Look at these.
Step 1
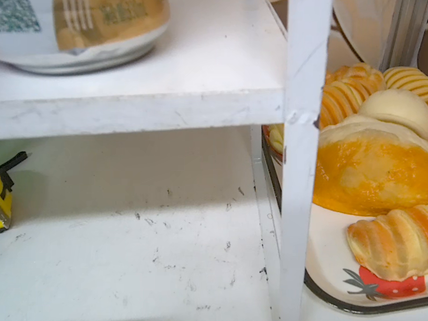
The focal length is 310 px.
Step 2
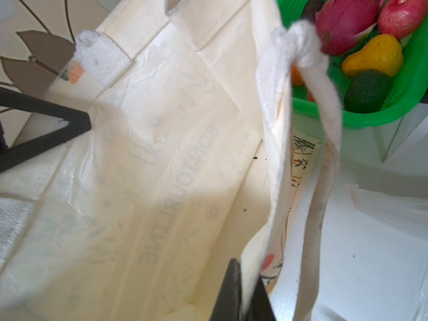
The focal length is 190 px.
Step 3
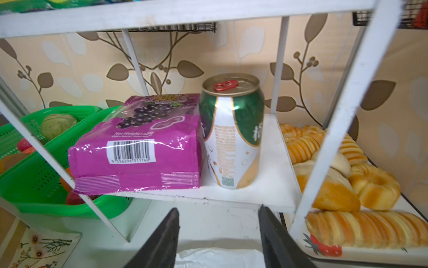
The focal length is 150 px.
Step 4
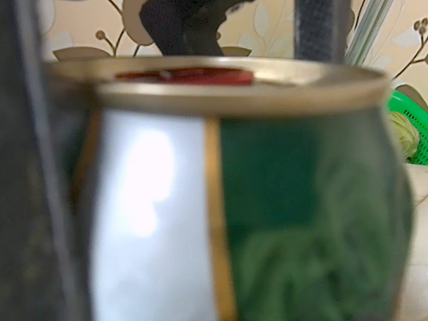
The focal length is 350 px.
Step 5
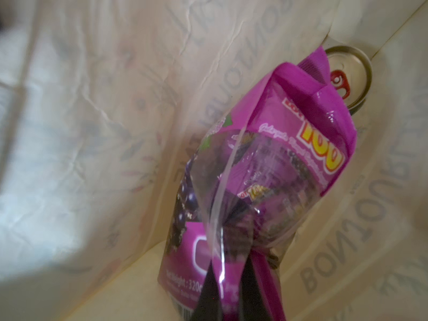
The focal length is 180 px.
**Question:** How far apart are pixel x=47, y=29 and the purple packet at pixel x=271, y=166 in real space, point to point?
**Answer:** The distance is about 9.3 cm.

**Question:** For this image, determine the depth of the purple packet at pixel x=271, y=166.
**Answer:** The purple packet at pixel x=271, y=166 sits about 7.4 cm away.

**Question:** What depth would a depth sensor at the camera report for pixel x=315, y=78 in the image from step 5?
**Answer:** It's about 9.2 cm away.

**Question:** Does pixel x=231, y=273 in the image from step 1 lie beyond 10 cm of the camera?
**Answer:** yes

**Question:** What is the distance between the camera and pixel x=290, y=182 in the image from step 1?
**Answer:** Around 11.2 cm.

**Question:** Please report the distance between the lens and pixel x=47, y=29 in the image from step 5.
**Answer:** Around 6.7 cm.

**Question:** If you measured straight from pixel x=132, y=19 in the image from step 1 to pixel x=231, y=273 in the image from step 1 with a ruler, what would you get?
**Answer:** roughly 18.1 cm

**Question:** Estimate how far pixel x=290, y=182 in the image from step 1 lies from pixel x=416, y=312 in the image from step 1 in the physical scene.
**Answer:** It's about 16.4 cm.

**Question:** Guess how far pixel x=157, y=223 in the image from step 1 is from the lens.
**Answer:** 28.9 cm or so.

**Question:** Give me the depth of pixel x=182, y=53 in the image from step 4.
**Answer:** It's 10.7 cm away.

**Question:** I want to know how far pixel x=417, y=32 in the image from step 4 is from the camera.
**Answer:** About 71.2 cm from the camera.

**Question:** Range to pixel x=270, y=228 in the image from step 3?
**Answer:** 7.5 cm from the camera.

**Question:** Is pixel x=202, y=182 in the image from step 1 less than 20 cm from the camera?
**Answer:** no

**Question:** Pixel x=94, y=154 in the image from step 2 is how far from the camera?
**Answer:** Close to 20.3 cm.

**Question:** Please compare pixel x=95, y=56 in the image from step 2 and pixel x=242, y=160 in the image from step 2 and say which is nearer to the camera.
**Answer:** That's pixel x=95, y=56 in the image from step 2.

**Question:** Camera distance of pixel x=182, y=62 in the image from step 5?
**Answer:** Looks like 11.9 cm.

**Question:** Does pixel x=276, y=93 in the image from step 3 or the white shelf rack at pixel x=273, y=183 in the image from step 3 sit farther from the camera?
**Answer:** I'd go with pixel x=276, y=93 in the image from step 3.

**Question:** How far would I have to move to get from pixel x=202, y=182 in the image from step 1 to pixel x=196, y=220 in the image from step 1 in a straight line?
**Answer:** Close to 5.2 cm.

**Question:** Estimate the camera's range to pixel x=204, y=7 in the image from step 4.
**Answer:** Roughly 9.6 cm from the viewpoint.

